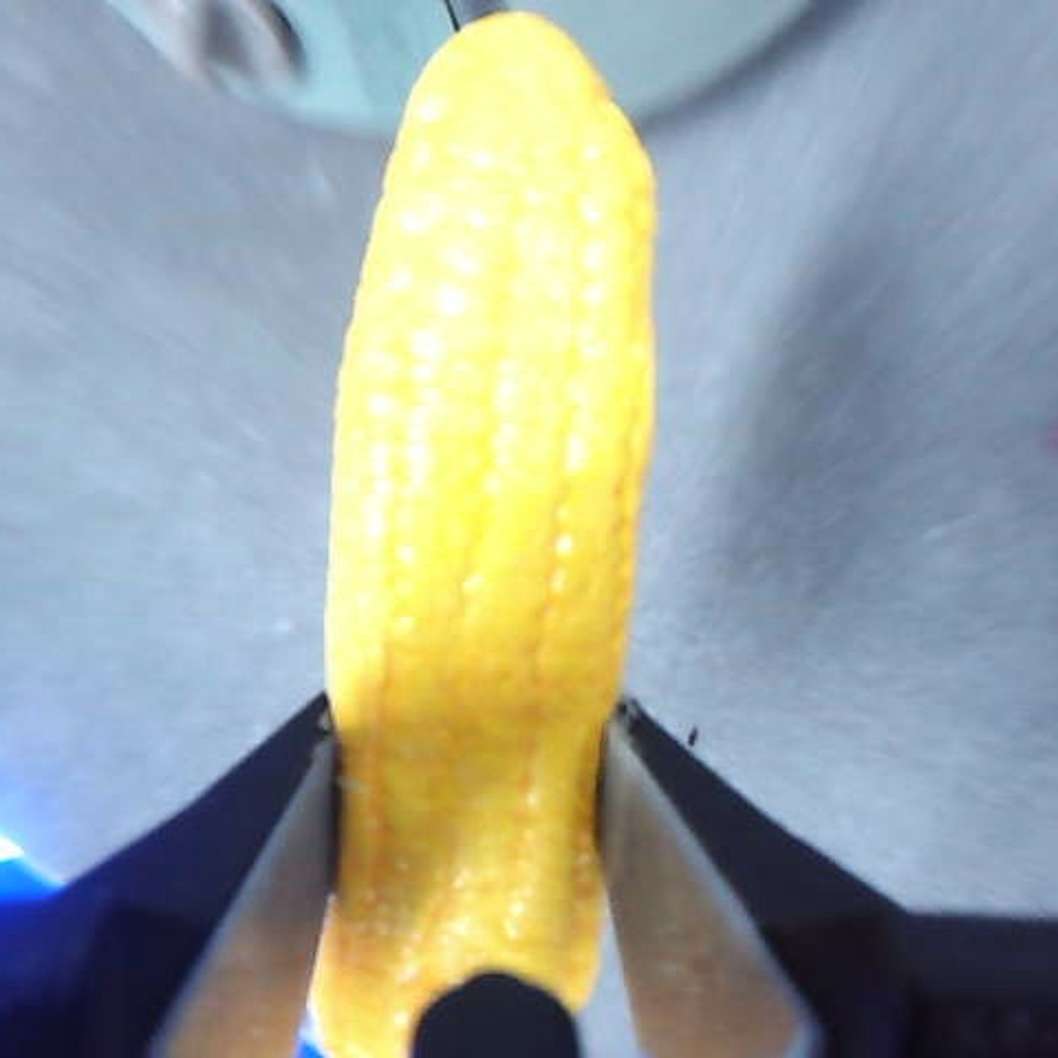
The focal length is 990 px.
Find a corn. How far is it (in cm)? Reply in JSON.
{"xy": [488, 505], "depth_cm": 11.1}
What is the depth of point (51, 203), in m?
0.314
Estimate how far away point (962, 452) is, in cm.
28.2
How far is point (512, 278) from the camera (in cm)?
11.1
